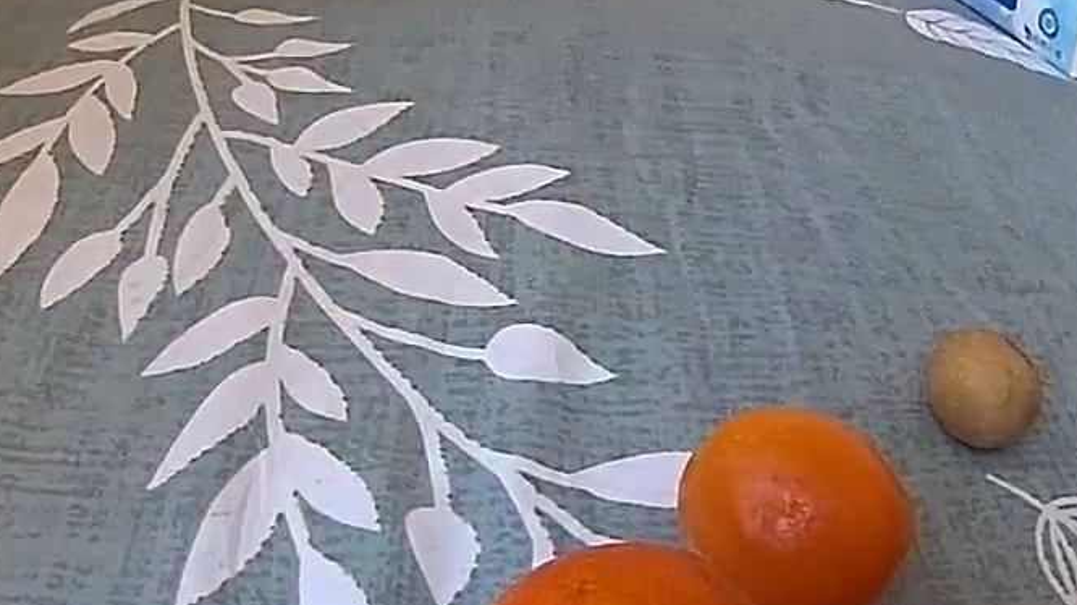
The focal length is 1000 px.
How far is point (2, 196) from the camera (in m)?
0.239
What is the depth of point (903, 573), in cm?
18.8
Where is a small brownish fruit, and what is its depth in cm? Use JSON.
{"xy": [980, 389], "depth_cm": 20.3}
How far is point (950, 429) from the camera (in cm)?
21.1
